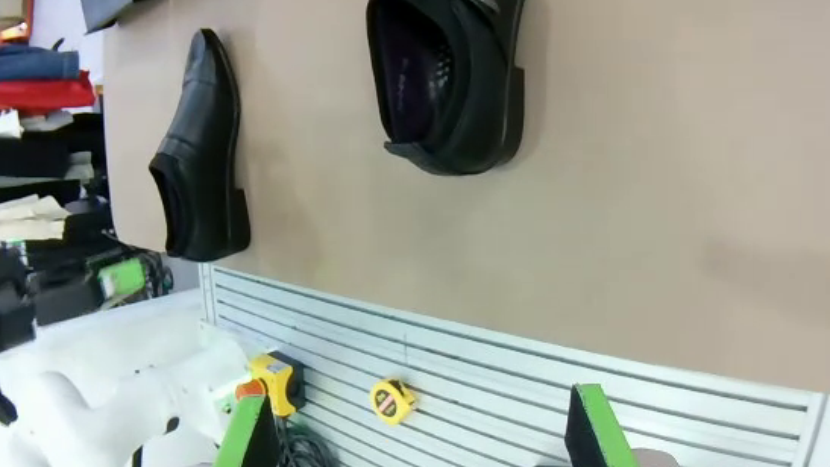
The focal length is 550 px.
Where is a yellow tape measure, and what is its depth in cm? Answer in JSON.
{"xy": [390, 396], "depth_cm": 70.0}
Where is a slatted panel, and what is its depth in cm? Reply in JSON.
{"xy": [536, 376], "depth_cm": 57.7}
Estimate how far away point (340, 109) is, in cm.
50.3
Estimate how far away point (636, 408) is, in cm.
50.5
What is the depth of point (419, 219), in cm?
46.7
